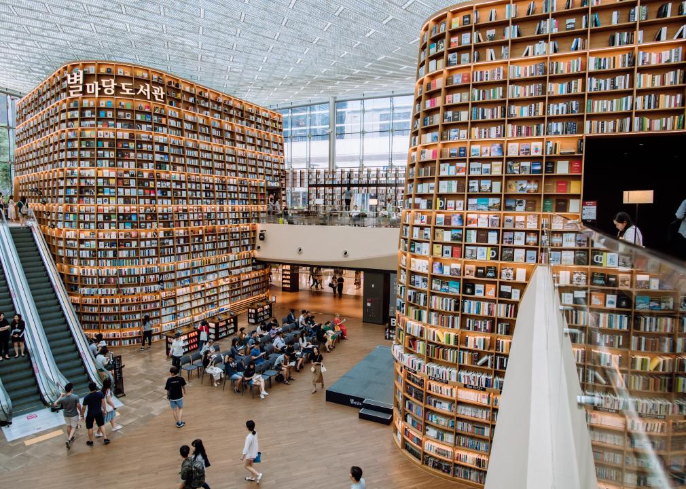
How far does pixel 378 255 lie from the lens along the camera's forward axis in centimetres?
1262

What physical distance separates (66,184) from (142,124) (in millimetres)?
2729

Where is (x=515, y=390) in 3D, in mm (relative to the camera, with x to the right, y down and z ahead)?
(1116, 949, 2588)

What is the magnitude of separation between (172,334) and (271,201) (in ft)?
25.2

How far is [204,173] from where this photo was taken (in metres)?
13.6

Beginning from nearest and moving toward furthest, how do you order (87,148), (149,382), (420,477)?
(420,477) → (149,382) → (87,148)

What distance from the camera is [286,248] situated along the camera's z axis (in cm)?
1484

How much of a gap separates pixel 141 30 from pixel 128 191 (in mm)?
4606

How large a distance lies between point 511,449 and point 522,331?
4.93 feet

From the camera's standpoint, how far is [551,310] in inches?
86.9

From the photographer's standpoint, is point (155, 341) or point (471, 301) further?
point (155, 341)

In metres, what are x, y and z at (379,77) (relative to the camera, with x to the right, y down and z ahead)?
(1.49, -6.83, 16.36)

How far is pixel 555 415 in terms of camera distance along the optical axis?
1.55 m

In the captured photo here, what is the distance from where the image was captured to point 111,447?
6672 millimetres

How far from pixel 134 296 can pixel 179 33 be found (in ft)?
25.6

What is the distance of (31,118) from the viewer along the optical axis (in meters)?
13.5

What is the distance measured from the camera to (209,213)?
13883mm

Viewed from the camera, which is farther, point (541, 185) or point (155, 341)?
point (155, 341)

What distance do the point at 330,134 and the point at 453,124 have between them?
16108 millimetres

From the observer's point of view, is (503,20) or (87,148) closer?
(503,20)

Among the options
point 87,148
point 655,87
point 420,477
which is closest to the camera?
point 655,87

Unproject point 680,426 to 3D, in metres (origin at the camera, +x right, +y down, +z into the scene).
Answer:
(0.45, 0.24, 0.53)

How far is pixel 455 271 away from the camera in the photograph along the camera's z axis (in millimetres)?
6328
